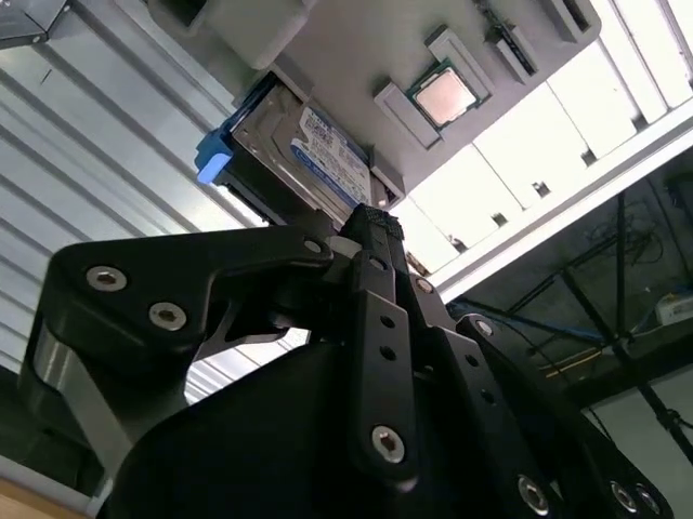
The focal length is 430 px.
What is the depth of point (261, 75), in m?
0.26
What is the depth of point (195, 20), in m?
0.24
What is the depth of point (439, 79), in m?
0.28
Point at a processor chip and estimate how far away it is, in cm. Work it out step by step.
Pixel: (444, 96)
Endpoints: (428, 78), (460, 116)
Apparent size = √((460 - 428)² + (116 - 78)²) = 50 px
True size ≈ 3.4 cm
Distance = focal length · true size / apparent size = 430 · 3.4 / 50 = 29.2 cm
